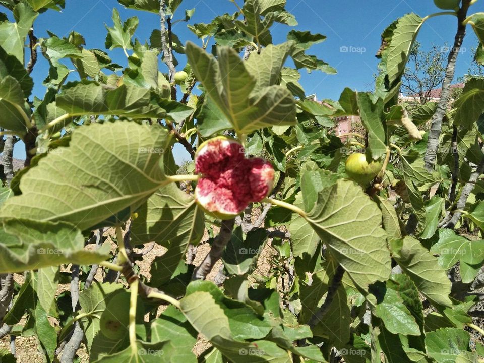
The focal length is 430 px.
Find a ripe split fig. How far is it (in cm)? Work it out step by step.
Location: (230, 177)
Endpoints: (199, 146), (253, 201)
Size in the image = √((253 - 199)² + (201 - 146)²) = 77 px
True size ≈ 5.6 cm
Depth = focal length × true size / size in the image = 430 × 5.6 / 77 = 31.3 cm
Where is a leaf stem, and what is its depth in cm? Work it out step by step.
Location: (133, 316)
Endpoints: (133, 354), (135, 279)
Size in the image = √((135 - 133)² + (354 - 279)²) = 75 px
True size ≈ 5.2 cm
Depth = focal length × true size / size in the image = 430 × 5.2 / 75 = 29.8 cm
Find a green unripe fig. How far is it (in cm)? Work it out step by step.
Location: (118, 315)
Endpoints: (108, 338), (128, 292)
Size in the image = √((128 - 108)² + (338 - 292)²) = 50 px
True size ≈ 3.6 cm
Depth = focal length × true size / size in the image = 430 × 3.6 / 50 = 31.0 cm
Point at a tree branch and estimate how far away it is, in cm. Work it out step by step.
Location: (215, 250)
Endpoints: (197, 279), (233, 219)
Size in the image = √((233 - 197)² + (279 - 219)²) = 70 px
True size ≈ 5.8 cm
Depth = focal length × true size / size in the image = 430 × 5.8 / 70 = 35.6 cm
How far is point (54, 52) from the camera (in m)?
0.478
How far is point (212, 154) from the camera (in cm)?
31.3
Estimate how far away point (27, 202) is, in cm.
25.2
